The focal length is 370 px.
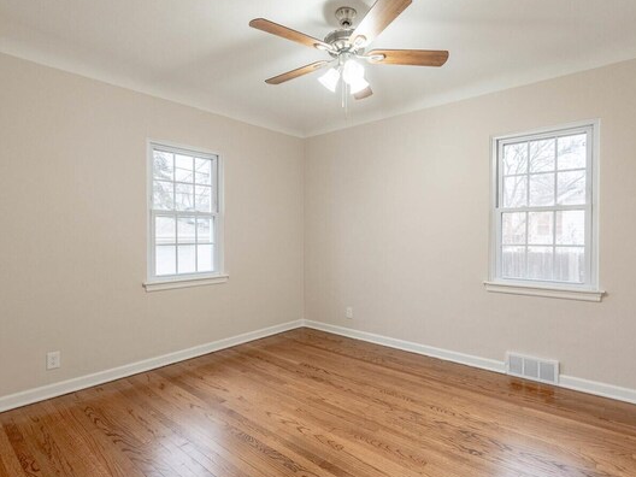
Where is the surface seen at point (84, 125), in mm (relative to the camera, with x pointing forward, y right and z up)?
(3020, -1882, 914)

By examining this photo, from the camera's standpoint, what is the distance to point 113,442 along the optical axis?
228cm

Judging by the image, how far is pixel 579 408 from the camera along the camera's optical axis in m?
2.64

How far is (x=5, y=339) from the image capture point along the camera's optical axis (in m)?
2.69

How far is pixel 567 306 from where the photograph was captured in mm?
2973

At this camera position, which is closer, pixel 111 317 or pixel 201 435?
pixel 201 435

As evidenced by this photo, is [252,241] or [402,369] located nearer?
[402,369]

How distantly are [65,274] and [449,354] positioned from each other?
341 centimetres

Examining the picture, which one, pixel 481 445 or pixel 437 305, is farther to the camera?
pixel 437 305

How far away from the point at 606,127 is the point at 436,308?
2.08 meters

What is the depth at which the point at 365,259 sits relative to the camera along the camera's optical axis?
169 inches

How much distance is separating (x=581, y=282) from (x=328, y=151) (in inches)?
117

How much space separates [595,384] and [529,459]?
1.25 m

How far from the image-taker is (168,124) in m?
3.54

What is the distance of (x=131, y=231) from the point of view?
10.9 ft

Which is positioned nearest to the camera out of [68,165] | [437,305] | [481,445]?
[481,445]

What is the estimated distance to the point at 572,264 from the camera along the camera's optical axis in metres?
3.02

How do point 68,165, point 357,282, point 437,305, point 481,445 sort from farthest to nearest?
1. point 357,282
2. point 437,305
3. point 68,165
4. point 481,445

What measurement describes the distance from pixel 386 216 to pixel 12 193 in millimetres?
3239

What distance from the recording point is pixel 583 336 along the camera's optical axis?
2910mm

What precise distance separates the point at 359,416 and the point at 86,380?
219cm

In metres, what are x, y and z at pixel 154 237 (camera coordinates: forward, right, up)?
(3.53, -1.53, 0.01)

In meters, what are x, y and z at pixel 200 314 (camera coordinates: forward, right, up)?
(3.87, -1.19, -0.77)
